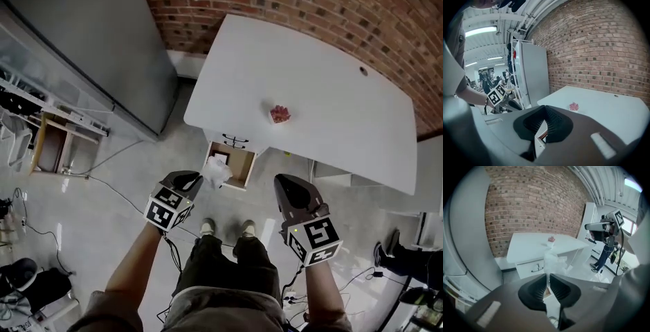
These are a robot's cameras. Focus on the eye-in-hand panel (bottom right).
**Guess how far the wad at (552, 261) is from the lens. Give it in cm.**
That's 12.4 cm.

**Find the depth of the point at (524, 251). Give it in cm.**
Around 28.7 cm.

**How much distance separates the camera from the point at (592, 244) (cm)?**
It's about 106.4 cm away.

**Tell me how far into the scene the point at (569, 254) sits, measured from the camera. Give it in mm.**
About 842 mm.

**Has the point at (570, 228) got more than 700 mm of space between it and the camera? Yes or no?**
Yes

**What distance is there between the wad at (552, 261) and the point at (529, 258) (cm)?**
About 16.9 cm, straight-line.

